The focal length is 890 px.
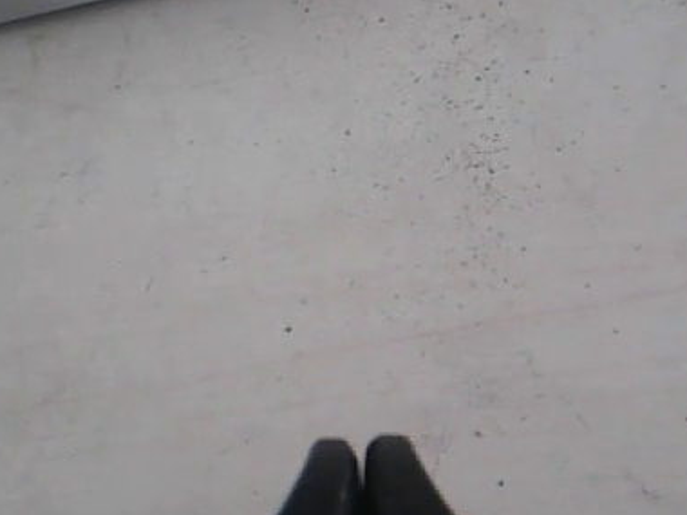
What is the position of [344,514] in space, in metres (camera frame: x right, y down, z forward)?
(0.000, 0.027, 0.094)

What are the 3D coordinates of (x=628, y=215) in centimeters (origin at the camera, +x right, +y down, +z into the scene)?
(6.8, -1.0, 21.1)

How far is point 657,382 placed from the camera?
0.666 feet

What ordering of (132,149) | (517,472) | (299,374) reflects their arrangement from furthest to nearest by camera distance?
(132,149)
(299,374)
(517,472)

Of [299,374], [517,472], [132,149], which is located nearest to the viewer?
[517,472]

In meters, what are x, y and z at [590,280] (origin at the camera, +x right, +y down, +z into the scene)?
(0.059, 0.006, 0.211)

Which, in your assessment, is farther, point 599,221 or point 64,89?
point 64,89

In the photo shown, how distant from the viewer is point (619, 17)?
0.221 metres

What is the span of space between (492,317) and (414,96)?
6.2 centimetres

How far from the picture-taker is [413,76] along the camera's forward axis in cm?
23.5

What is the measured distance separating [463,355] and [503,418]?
18 millimetres

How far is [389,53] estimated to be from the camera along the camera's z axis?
238 mm

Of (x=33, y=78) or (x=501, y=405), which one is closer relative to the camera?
(x=501, y=405)

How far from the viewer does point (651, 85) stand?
0.215 meters

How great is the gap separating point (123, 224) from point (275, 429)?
0.073 meters

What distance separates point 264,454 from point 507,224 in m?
0.085

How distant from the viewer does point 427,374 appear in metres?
0.219

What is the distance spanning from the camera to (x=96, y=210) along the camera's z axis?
0.842 ft

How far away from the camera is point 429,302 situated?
8.76 inches

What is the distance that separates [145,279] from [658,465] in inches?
5.54

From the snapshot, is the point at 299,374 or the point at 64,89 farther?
the point at 64,89

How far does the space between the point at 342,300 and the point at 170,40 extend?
93 mm

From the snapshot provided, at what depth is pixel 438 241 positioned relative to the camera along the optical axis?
0.225m
